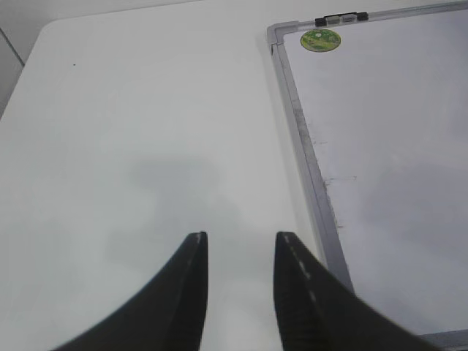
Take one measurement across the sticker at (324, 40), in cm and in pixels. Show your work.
Physical size ~ 5.8 cm
Opposite edges: (300, 40), (340, 40)
Apparent size = 340 - 300 = 40 px
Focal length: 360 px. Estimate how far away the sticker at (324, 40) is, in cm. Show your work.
Distance = focal length * physical size / apparent size = 360 * 5.8 / 40 = 52.2 cm
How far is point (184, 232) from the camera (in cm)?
35.9
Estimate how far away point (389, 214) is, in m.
0.355
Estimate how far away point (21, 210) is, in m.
0.386
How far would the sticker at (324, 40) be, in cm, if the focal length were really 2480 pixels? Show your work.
Distance = focal length * physical size / apparent size = 2480 * 5.8 / 40 = 359.6 cm
